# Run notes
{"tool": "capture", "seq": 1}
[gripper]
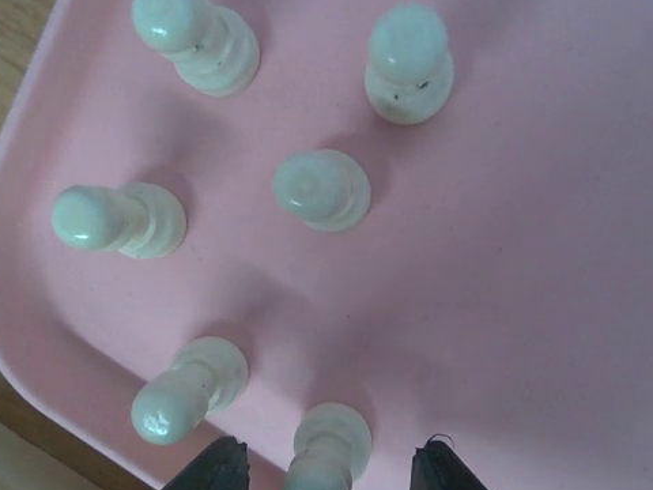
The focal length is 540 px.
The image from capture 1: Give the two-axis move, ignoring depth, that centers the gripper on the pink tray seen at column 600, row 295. 2.0 in right, 1.0 in up.
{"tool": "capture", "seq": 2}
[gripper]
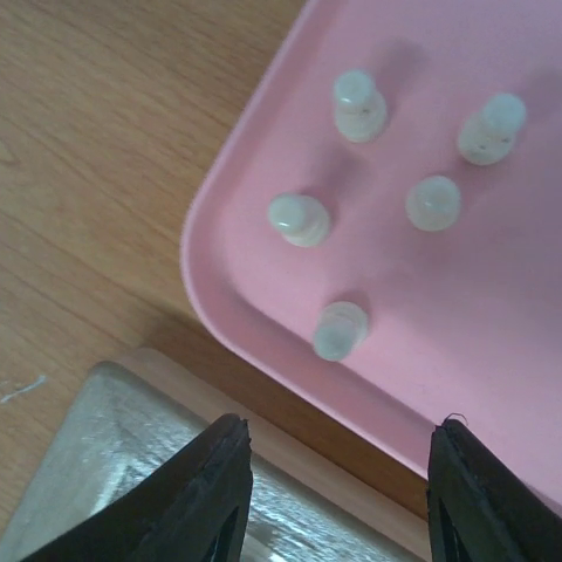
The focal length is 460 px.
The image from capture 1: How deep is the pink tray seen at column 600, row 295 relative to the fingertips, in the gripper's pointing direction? Around 0.7 in.
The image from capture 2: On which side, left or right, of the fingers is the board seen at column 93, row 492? Left.
